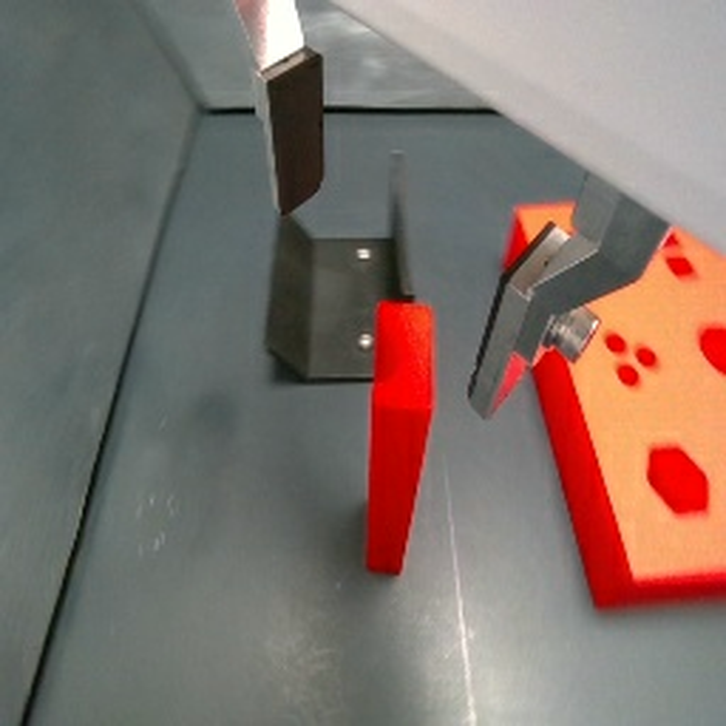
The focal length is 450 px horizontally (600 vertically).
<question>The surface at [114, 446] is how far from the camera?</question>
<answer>32.8 cm</answer>
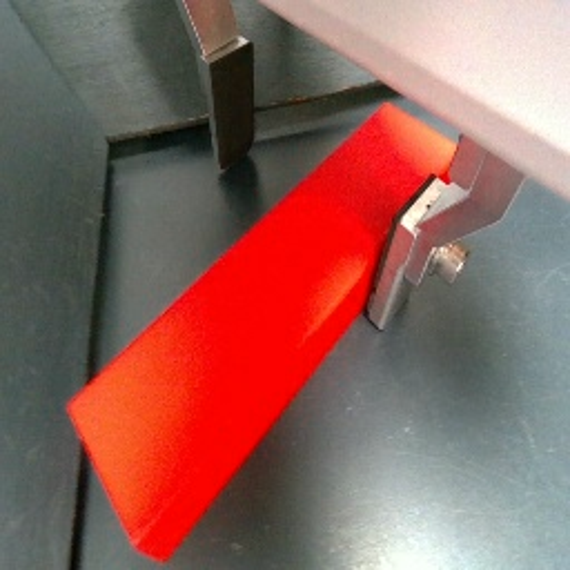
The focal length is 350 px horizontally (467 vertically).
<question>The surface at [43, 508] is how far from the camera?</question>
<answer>9.2 cm</answer>
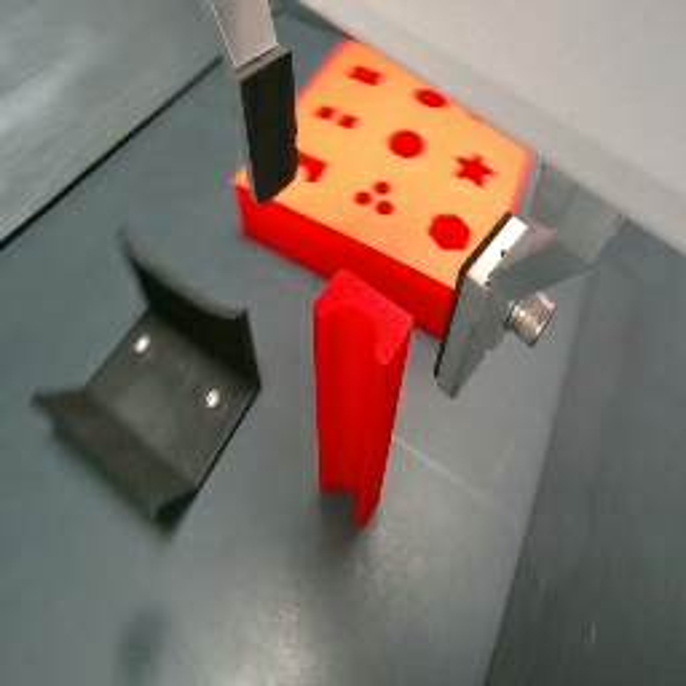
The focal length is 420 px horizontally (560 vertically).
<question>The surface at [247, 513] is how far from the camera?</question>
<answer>29.1 cm</answer>
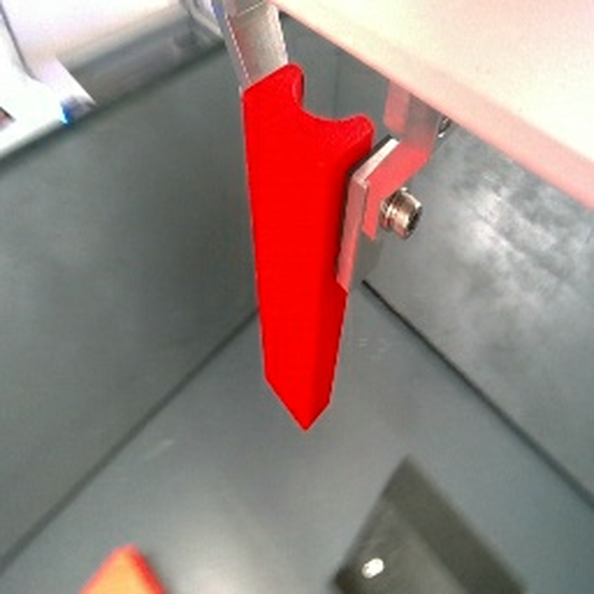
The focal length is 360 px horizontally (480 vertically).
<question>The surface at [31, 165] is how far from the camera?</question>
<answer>30.6 cm</answer>
